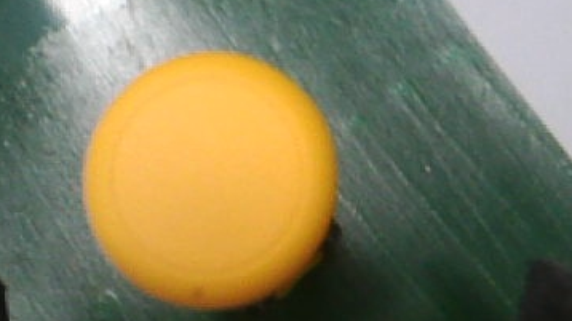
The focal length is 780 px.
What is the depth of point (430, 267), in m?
0.18
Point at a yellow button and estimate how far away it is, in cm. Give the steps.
Pixel: (210, 163)
Opposite edges: (210, 53), (210, 307)
Apparent span = 307 - 53 = 254 px
Physical span ≈ 3.6 cm
Distance = focal length × physical span / apparent span = 780 × 3.6 / 254 = 11.1 cm
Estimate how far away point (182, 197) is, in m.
0.11
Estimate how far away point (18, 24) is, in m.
0.20
